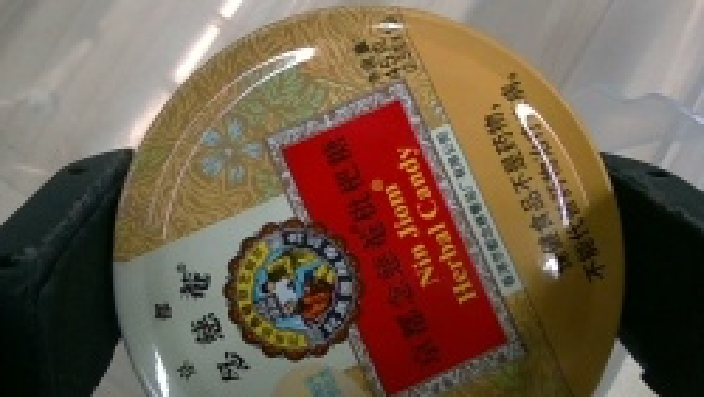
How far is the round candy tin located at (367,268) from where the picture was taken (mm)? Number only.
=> 78
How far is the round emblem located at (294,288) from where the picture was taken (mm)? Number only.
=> 78
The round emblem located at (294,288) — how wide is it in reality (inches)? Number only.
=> 0.6
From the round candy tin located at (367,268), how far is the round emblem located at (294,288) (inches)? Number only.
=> 0.4
